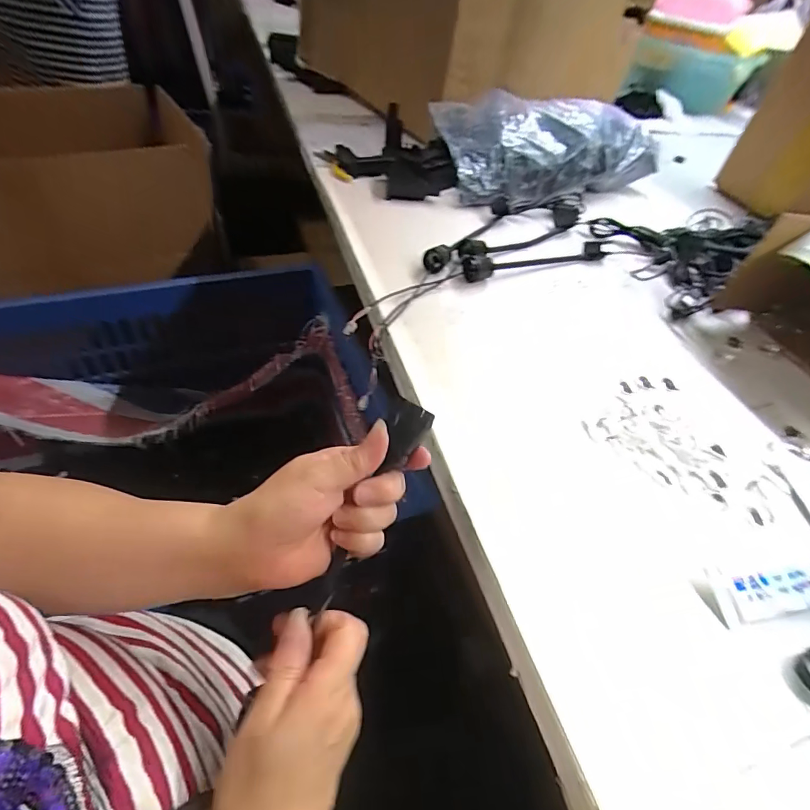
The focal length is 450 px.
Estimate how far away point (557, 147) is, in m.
0.682
